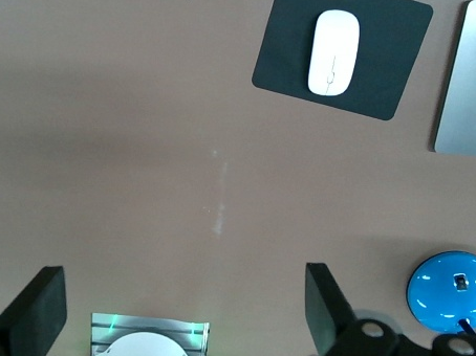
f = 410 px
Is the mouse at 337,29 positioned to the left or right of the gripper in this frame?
right
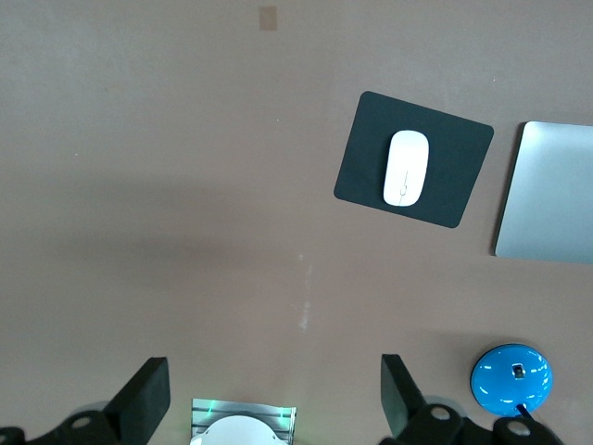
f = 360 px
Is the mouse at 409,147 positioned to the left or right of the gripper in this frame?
right
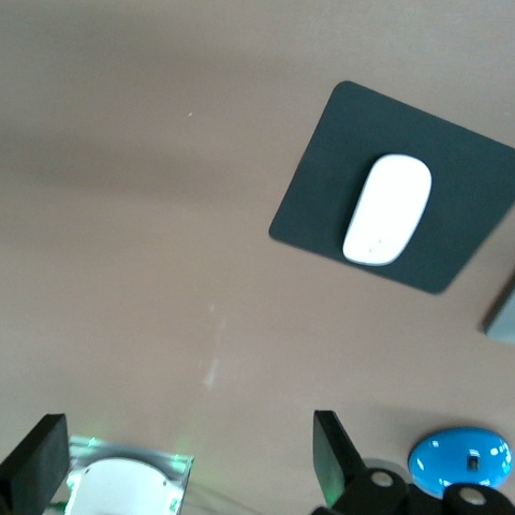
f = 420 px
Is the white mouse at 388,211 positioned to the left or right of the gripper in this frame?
right
